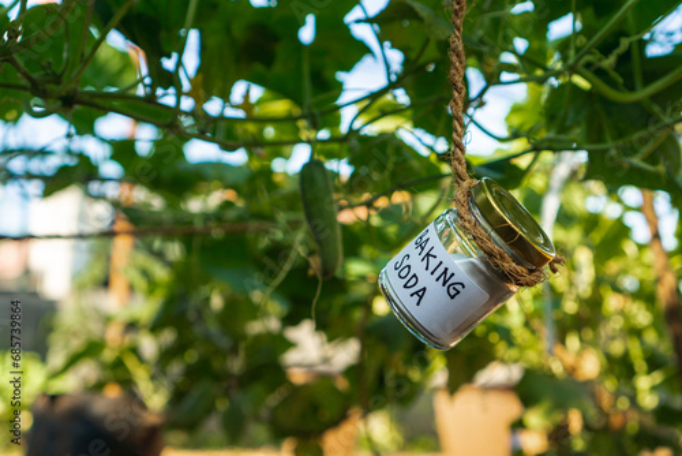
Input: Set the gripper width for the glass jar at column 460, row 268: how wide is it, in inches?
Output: approximately 2.2 inches
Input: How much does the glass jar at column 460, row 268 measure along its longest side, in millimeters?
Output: approximately 90 millimeters
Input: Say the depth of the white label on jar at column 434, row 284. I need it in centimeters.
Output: approximately 55.4 centimeters
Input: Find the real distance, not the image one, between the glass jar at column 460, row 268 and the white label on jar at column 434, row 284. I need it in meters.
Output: approximately 0.017 meters
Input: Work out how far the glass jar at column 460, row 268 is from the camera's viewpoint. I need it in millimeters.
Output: approximately 549 millimeters
